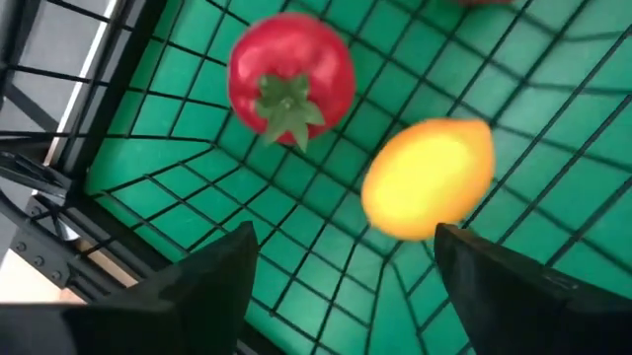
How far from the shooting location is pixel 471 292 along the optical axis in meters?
0.09

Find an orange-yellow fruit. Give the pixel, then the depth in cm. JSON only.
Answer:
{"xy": [429, 177], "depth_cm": 14.8}

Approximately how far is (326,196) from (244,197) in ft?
0.19

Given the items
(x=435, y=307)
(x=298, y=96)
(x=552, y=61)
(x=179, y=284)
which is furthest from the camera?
(x=435, y=307)

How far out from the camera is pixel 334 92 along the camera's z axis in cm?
14.7

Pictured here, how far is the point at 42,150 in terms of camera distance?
0.22m

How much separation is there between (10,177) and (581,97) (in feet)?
1.20

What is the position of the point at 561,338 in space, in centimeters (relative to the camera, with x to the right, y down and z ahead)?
(4.4, 2.9, 5.8)

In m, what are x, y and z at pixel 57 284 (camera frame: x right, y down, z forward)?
(-0.196, 0.078, 0.238)

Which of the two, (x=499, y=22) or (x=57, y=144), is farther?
(x=57, y=144)

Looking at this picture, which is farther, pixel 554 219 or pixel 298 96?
pixel 554 219

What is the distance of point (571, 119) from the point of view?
0.589 feet

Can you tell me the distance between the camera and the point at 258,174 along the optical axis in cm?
21.8

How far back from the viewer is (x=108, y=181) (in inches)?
9.46

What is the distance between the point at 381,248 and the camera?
21.0 centimetres

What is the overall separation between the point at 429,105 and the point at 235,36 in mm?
129

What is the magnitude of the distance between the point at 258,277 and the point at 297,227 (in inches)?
1.97

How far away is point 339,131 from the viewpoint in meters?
0.20
